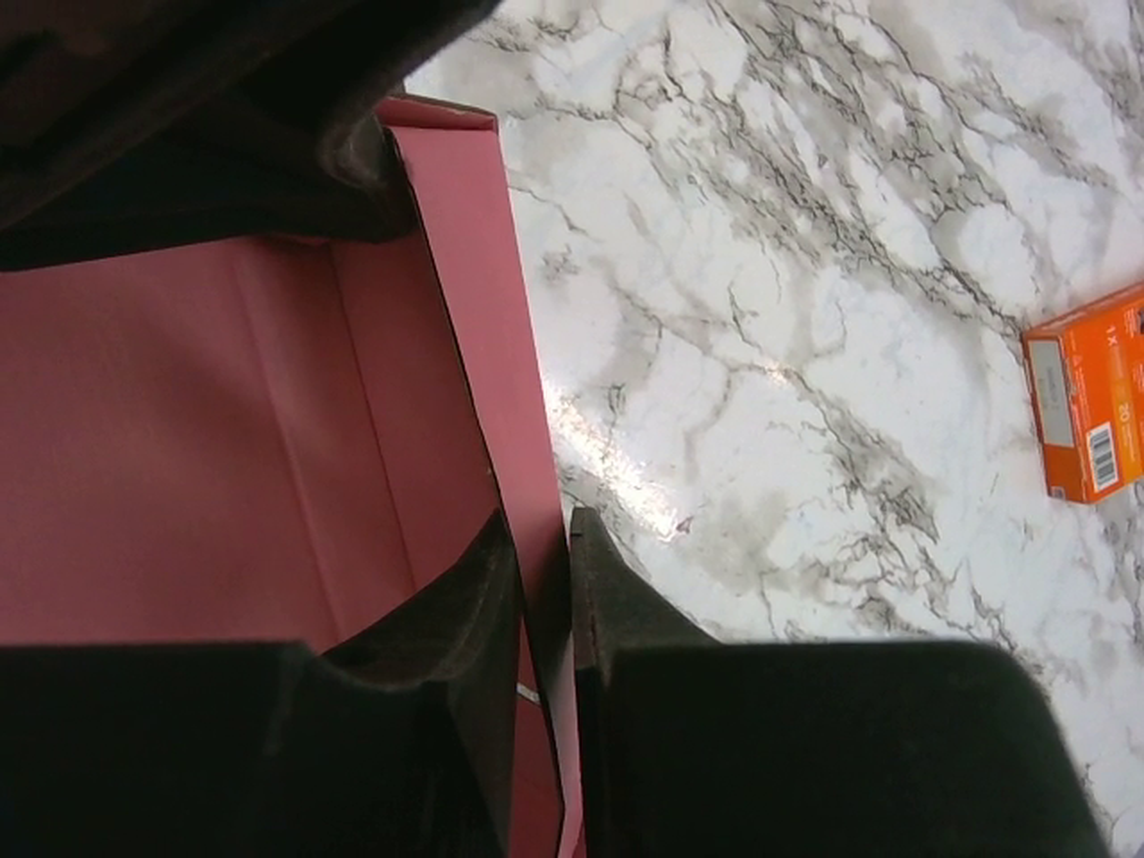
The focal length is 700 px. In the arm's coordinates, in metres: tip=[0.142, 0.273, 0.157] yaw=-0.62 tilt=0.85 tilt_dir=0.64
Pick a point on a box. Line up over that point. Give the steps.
Box: pixel (1082, 356)
Where the gripper would land: (445, 457)
Error right in the picture ~ 0.326 m
Error up in the picture ~ 0.040 m
Picture right, in the arm's axes = (cos(yaw), sin(yaw)) = (cos(-0.62), sin(-0.62)) = (0.814, -0.581)
Picture up, in the arm's axes = (-sin(yaw), cos(yaw)) = (0.581, 0.814)
Move = error right * picture right + error up * picture up = 0.326 * (0.814, -0.581) + 0.040 * (0.581, 0.814) = (0.289, -0.157) m
Target = tip + move = (0.142, 0.273) + (0.289, -0.157) = (0.431, 0.116) m
Length of the move = sqrt(0.289**2 + (-0.157)**2) = 0.329 m
Already lined up (within 0.02 m)? 0.329 >= 0.02, so no
